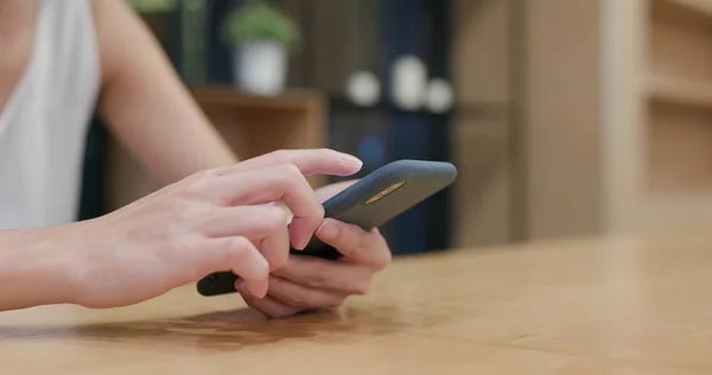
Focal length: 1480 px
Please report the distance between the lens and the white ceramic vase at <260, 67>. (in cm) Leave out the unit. 224.1
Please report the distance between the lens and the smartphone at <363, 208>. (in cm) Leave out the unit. 80.8
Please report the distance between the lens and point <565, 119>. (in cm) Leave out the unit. 273.1
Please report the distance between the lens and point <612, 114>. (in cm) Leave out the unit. 268.9
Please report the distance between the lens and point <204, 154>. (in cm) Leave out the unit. 117.8
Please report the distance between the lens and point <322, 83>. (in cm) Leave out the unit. 256.9
